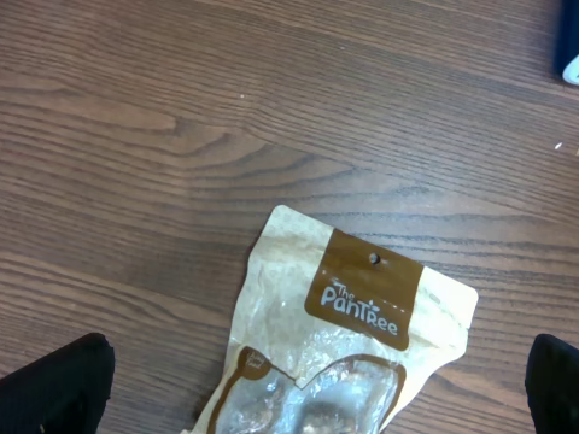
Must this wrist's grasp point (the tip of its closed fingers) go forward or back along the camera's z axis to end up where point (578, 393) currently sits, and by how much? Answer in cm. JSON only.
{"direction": "back", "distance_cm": 2.7}

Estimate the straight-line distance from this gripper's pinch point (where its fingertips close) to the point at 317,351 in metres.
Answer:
0.183

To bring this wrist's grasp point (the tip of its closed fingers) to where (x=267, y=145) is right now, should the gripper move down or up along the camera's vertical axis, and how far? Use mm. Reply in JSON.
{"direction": "up", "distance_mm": 86}

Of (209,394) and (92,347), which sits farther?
(209,394)

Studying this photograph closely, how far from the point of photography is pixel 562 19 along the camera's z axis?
0.937ft

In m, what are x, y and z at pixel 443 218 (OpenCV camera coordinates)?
(0.112, 0.001, 0.278)

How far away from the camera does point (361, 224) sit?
28.0cm

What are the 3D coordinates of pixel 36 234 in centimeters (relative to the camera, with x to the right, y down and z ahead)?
(-17.9, 1.2, 28.8)

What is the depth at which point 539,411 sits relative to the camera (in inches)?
3.11

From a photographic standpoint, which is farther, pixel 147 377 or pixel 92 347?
pixel 147 377

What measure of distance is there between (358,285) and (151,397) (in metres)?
0.164

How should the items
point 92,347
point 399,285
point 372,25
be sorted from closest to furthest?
point 92,347 < point 399,285 < point 372,25

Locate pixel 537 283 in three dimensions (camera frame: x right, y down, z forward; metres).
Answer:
(0.180, 0.049, 0.272)

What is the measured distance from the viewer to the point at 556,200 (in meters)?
0.276

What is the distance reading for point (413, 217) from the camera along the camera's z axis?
0.915ft

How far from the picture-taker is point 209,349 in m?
0.277

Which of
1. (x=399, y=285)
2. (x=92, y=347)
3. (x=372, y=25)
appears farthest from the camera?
(x=372, y=25)

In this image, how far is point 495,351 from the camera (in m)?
0.269

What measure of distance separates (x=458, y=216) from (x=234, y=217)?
162 mm

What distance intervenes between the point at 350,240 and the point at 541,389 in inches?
7.93

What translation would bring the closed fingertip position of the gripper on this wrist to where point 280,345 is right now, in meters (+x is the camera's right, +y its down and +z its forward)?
(-0.011, 0.056, 0.179)

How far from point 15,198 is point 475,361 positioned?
0.349m

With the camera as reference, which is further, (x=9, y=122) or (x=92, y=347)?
(x=9, y=122)

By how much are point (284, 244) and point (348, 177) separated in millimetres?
66

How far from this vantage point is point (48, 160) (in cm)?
29.2

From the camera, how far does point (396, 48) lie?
289 mm

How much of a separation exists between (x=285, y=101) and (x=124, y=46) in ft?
0.412
